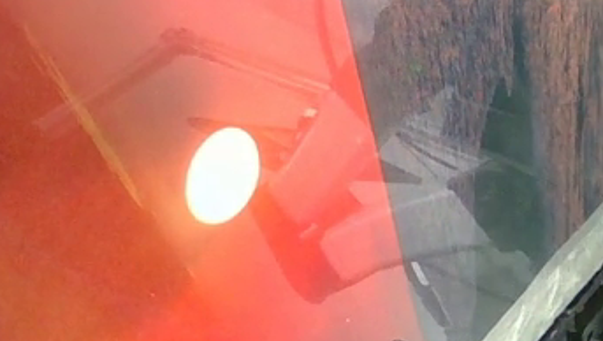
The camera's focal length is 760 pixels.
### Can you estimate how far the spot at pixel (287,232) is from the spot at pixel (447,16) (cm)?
About 7.9 centimeters.

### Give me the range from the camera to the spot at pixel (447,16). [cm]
It's roughly 23.6 centimeters from the lens.

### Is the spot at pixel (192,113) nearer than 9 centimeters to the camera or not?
No

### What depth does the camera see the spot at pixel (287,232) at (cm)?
Looks like 21.4 centimeters.

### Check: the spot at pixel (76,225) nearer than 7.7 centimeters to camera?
No

